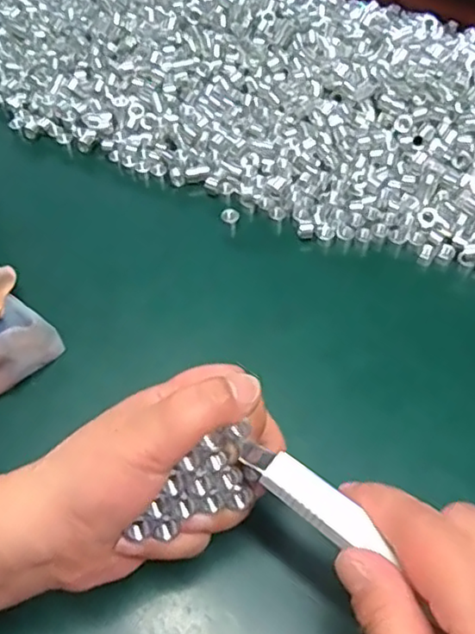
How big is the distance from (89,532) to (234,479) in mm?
62

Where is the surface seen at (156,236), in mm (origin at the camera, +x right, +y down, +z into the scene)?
(-55, -55, 428)

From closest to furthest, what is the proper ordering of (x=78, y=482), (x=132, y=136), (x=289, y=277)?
1. (x=78, y=482)
2. (x=289, y=277)
3. (x=132, y=136)

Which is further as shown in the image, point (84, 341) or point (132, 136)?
point (132, 136)

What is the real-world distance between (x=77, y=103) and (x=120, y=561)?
0.35 m

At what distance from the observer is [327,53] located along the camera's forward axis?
464 mm

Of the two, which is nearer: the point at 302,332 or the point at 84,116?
the point at 302,332

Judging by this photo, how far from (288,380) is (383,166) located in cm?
17.5

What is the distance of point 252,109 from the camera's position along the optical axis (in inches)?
18.17

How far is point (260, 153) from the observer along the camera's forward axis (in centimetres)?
44.8

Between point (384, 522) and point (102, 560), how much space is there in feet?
0.37

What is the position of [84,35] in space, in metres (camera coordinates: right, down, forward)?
(-0.124, -0.227, 0.490)

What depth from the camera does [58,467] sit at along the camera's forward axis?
0.26 m

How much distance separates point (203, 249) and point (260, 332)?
76 mm

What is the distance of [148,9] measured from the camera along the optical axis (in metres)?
0.48

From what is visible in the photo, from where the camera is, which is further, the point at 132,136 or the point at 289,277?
the point at 132,136

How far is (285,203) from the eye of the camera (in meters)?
0.43

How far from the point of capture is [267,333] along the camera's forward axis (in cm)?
37.5

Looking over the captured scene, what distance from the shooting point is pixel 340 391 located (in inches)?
14.02

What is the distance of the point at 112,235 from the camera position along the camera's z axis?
1.406 feet

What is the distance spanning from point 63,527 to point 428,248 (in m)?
0.27

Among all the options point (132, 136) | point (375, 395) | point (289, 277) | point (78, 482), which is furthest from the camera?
point (132, 136)

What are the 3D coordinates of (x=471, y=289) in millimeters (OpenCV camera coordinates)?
(147, -18, 401)
